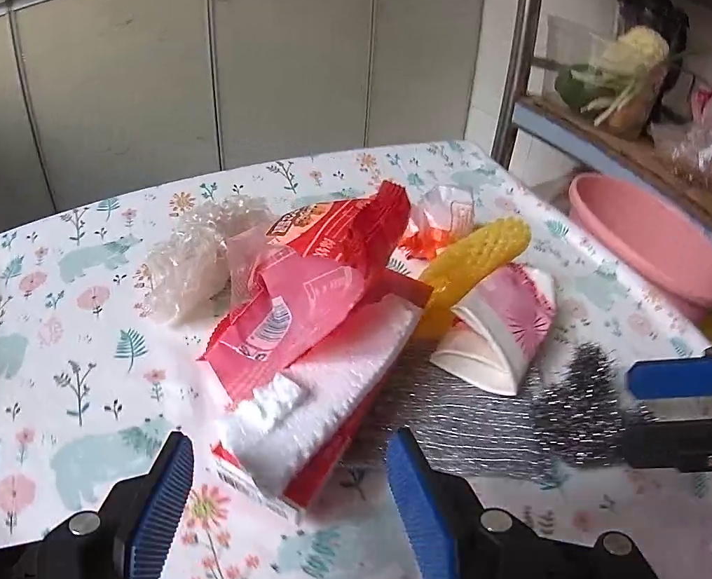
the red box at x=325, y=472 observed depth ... 14.2 cm
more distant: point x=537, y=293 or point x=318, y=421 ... point x=537, y=293
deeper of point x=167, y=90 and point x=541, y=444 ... point x=167, y=90
